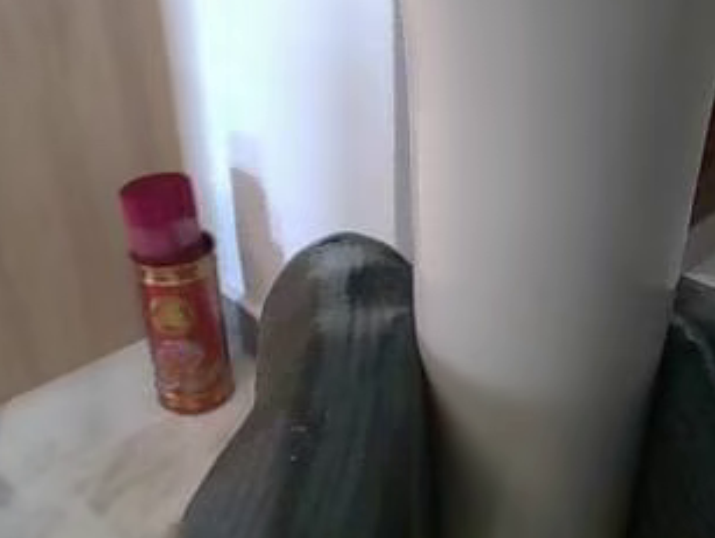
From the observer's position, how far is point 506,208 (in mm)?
64

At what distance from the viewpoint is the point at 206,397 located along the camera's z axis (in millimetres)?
1278

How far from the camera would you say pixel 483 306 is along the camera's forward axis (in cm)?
6.8

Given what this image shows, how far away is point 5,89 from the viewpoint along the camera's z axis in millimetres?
1133

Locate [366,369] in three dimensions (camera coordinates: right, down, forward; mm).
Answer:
(1, 7, 70)

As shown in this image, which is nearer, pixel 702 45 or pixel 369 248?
pixel 702 45

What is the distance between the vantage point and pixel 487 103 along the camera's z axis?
6.1 centimetres

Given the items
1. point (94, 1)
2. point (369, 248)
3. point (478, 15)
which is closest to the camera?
point (478, 15)

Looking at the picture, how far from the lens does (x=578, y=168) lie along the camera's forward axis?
0.202 ft

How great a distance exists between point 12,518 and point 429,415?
1170 mm

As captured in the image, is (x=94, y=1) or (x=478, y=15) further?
(x=94, y=1)

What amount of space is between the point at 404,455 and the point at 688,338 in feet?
0.084

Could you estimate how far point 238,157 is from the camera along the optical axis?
1.222m

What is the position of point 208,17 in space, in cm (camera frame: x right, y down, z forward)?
(-17.7, -30.3, 114.8)

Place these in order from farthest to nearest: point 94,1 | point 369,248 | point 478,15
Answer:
point 94,1, point 369,248, point 478,15

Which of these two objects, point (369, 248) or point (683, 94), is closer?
point (683, 94)

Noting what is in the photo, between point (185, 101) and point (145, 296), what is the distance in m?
0.268

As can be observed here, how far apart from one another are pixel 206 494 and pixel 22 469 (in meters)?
1.232

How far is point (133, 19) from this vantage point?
1.202 meters

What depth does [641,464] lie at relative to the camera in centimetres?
7.8

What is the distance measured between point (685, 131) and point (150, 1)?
1220 millimetres

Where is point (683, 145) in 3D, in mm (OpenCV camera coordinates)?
(23, -9, 63)
